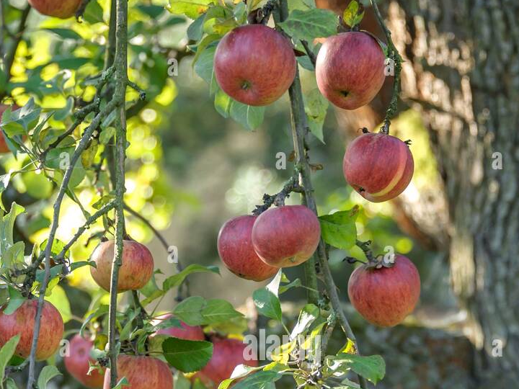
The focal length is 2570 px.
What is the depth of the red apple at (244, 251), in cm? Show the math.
Endpoints: (233, 218), (259, 282)
Actual size ≈ 6.3 cm
Apparent size = √((259 − 233)² + (282 − 218)²) = 69 px
Distance = focal length × actual size / apparent size = 2570 × 6.3 / 69 = 234.7 cm
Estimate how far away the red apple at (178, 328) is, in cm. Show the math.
Endpoints: (161, 324), (204, 339)
Actual size ≈ 4.3 cm
Apparent size = √((204 − 161)² + (339 − 324)²) = 46 px
Distance = focal length × actual size / apparent size = 2570 × 4.3 / 46 = 240.2 cm
